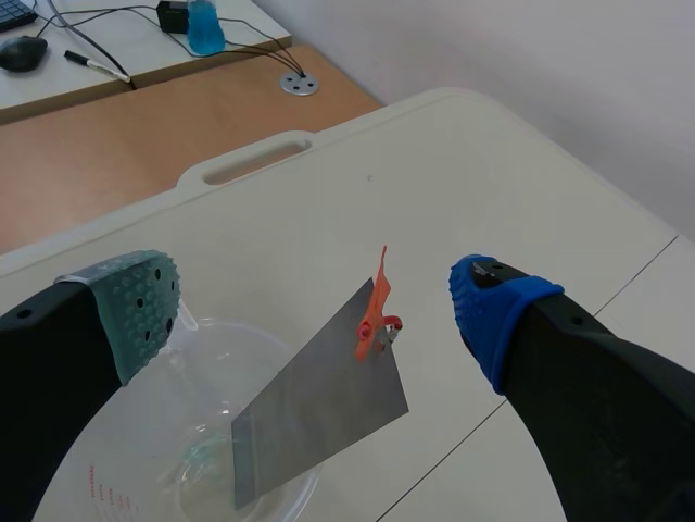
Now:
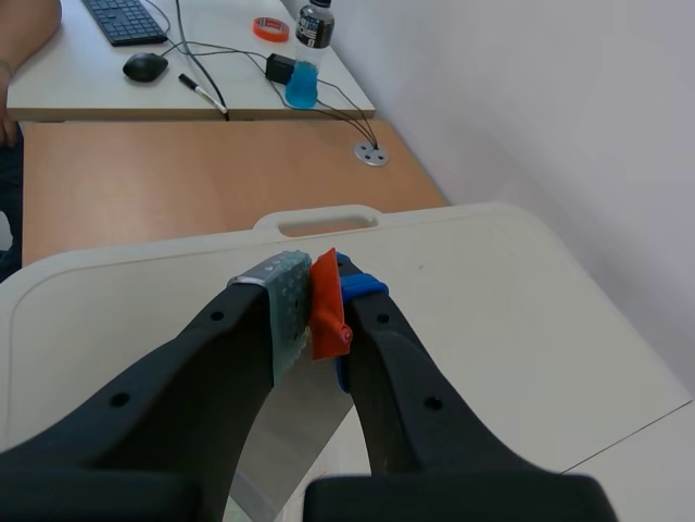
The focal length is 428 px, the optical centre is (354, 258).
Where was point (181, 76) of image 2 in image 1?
[67, 53]
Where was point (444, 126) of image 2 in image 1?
[366, 30]
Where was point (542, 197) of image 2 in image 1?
[485, 75]
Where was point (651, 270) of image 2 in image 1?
[612, 117]
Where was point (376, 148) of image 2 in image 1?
[303, 76]
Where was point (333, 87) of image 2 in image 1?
[239, 22]
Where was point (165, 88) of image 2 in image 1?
[53, 72]
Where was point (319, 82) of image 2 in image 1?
[222, 20]
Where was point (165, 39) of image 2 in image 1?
[35, 16]
